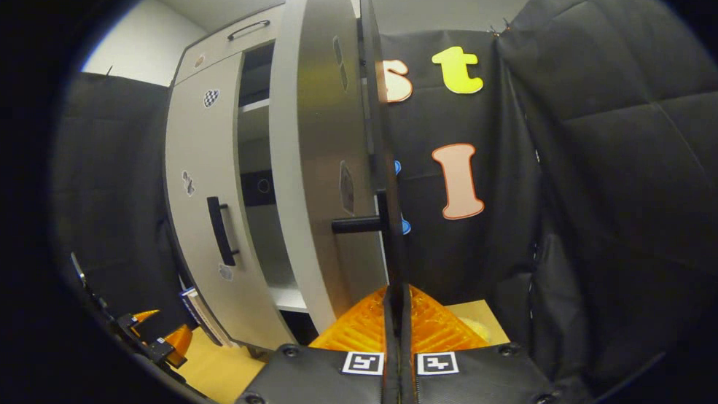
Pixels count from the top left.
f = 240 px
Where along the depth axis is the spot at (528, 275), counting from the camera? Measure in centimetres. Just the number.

73.3

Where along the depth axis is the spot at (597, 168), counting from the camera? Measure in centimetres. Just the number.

35.6

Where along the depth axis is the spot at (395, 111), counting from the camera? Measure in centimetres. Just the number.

82.5

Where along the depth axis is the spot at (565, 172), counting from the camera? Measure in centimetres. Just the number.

51.5

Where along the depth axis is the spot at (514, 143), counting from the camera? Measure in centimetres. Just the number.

74.0

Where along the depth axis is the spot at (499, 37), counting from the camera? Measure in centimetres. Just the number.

66.8

